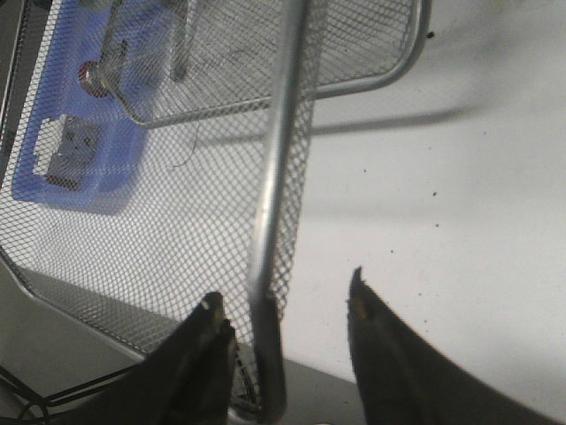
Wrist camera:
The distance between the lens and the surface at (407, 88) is 0.227 metres.
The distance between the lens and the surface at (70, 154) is 0.444 metres.
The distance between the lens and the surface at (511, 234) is 0.177 metres.
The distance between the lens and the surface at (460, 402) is 0.065 metres.
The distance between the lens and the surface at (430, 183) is 0.206 metres.
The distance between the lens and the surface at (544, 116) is 0.180 metres.
